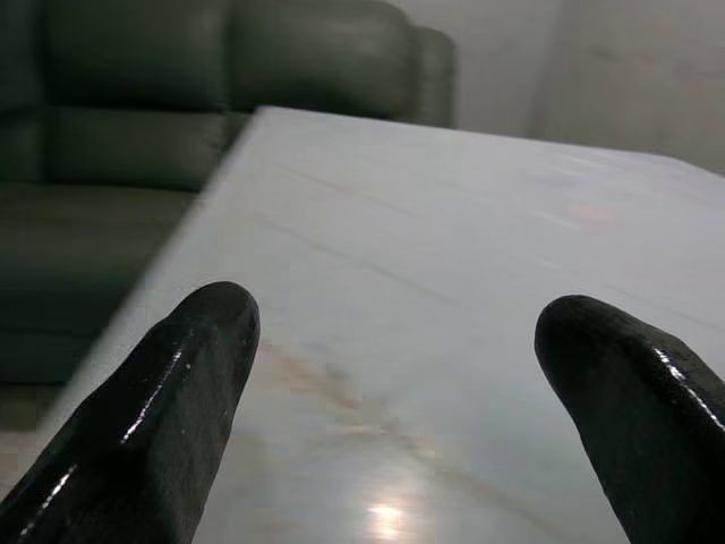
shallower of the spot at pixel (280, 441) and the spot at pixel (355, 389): The spot at pixel (280, 441)
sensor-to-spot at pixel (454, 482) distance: 18.3 cm
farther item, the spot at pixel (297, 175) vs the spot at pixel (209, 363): The spot at pixel (297, 175)
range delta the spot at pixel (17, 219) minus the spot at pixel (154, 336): 85.6 cm
